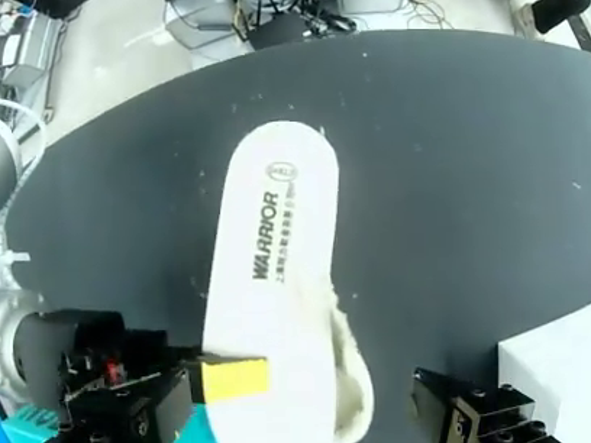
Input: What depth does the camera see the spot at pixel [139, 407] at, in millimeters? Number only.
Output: 62
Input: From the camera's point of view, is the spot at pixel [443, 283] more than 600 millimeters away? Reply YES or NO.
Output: NO
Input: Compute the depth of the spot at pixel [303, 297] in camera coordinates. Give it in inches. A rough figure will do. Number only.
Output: 7
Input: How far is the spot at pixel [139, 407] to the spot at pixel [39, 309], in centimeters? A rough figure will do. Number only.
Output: 54
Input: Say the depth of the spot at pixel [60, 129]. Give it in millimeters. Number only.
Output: 1239
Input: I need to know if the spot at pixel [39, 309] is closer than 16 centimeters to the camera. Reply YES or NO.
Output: NO
